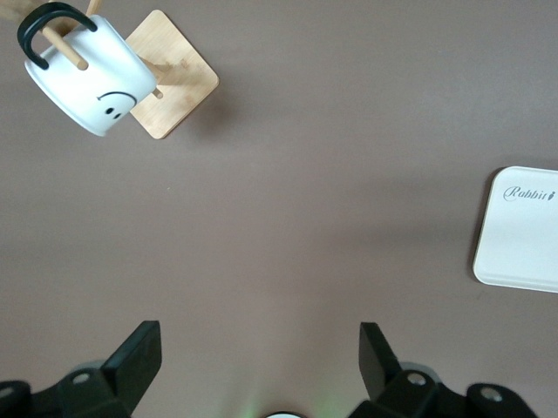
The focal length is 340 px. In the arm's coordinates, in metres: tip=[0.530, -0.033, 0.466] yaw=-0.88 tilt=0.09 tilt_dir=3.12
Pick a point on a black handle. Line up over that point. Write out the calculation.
Black handle: pixel (26, 34)
Where the gripper would land: (291, 206)
Gap right in the picture ≈ -0.213 m
Gap up in the picture ≈ 0.196 m
Picture right, in the arm's axes = (cos(yaw), sin(yaw)) = (cos(-0.88), sin(-0.88)) = (0.637, -0.771)
Picture up, in the arm's axes = (-sin(yaw), cos(yaw)) = (0.771, 0.637)
Move = gap right · picture right + gap up · picture up = -0.213 · (0.637, -0.771) + 0.196 · (0.771, 0.637) = (0.015, 0.289) m
Target = tip + move = (0.530, -0.033) + (0.015, 0.289) = (0.545, 0.256) m
Distance to move = √(0.015² + 0.289²) = 0.289 m
Lined up to begin with (within 0.02 m)? 0.289 ≥ 0.02, so no
